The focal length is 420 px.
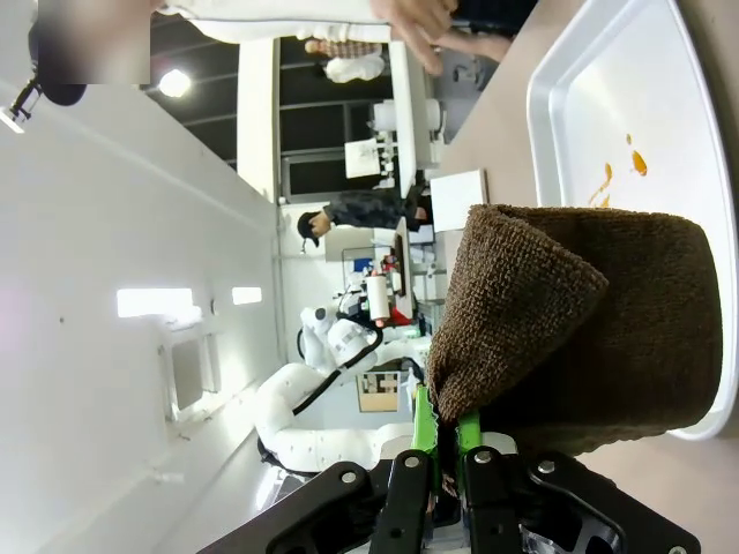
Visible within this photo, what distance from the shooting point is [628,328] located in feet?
0.375

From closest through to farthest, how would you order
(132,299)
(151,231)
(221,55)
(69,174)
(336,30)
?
(336,30) < (69,174) < (132,299) < (151,231) < (221,55)

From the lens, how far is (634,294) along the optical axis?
0.113 metres

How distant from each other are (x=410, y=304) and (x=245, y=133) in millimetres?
4511

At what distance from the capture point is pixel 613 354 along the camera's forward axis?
0.116 m

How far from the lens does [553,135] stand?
44.5cm

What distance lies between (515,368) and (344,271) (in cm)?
604.7

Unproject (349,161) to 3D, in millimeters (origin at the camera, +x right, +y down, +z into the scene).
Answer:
(-179, -1657, 5257)

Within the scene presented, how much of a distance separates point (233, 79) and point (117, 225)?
431.5cm

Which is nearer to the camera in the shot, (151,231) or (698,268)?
(698,268)

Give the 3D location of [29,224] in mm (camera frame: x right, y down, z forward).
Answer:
(-1560, -305, 1515)

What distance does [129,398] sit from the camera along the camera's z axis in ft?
7.576

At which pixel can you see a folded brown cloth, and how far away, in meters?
(577,324), 0.112 meters

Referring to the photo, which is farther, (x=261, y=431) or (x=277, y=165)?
(x=277, y=165)

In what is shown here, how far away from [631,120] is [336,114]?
6.383 meters

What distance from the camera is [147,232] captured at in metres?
2.688

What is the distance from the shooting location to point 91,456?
1816mm

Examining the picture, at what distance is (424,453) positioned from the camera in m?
0.103
